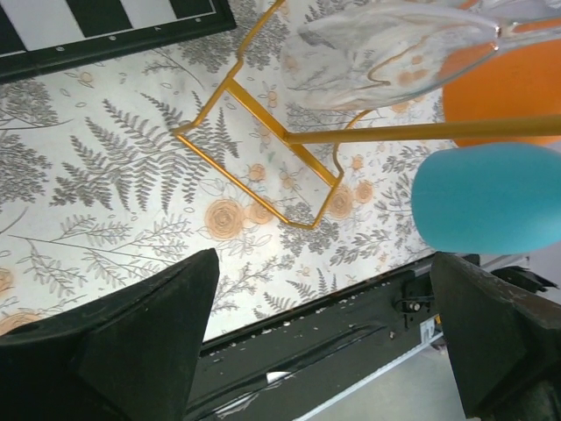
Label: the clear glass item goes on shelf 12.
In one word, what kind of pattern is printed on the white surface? Floral
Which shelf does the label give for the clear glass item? The label says shelf 12.
Estimate the distance between the fingertips and the gold rail at (501,127). Report lengths in inches. 5.0 inches
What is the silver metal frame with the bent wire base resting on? The metal frame is gold-coloured, not silver, and its base rests on a light printed surface.
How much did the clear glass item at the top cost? I can't tell its price from the photo.
